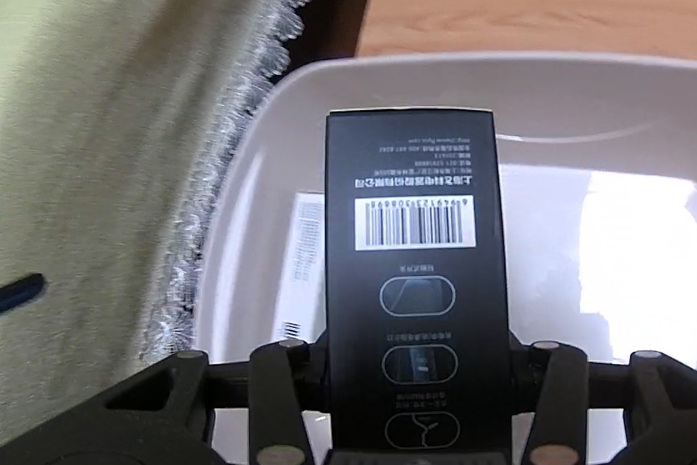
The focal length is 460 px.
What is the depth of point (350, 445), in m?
0.09
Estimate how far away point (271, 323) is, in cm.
24.8
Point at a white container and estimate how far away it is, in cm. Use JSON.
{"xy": [669, 206], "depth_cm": 26.0}
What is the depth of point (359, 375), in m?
0.09
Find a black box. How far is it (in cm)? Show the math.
Pixel: (415, 231)
Edge pixels: (326, 282), (505, 278)
Size in pixels = sqrt((505 - 326)^2 + (282 - 278)^2) = 179 px
Physical size ≈ 3.7 cm
Distance = focal length * physical size / size in pixels = 460 * 3.7 / 179 = 9.5 cm
